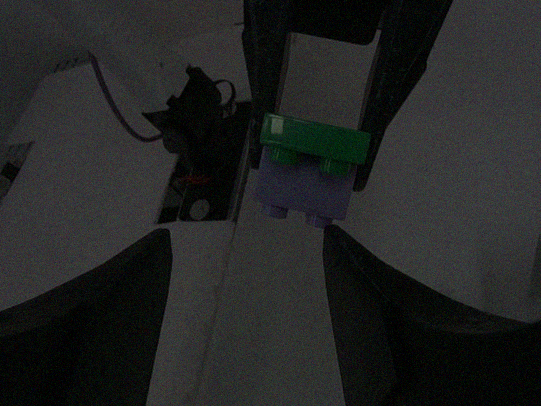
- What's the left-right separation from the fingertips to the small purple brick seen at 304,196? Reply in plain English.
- Estimate: 0.7 inches to the right.
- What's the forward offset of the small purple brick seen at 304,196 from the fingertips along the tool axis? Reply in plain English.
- Approx. 0.2 inches.
